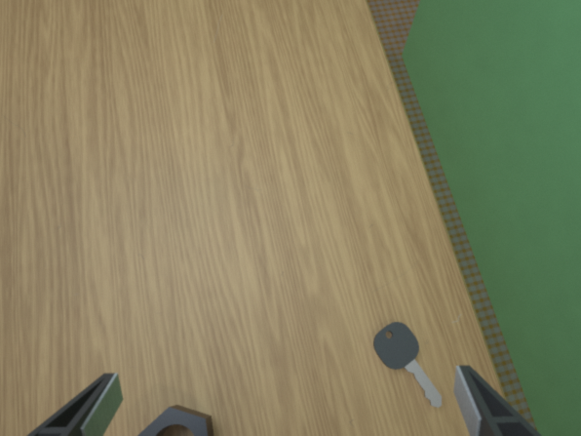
How far are the pincers' tips from the key, in centimetres? Number only.
14.3
In this image, is point (41, 95) less than 70 cm from the tips of the fingers?
yep
How should I move, left or right, to get my gripper in line with point (14, 35)?
left
In the end effector frame, what up/down move lines me up with point (14, 35), in centimetres? Number only. Use signs: + is down.
-8.7
If we only count the gripper's forward direction, how far is point (14, 35) from the fingertips, in centimetres? Number only.
23.3
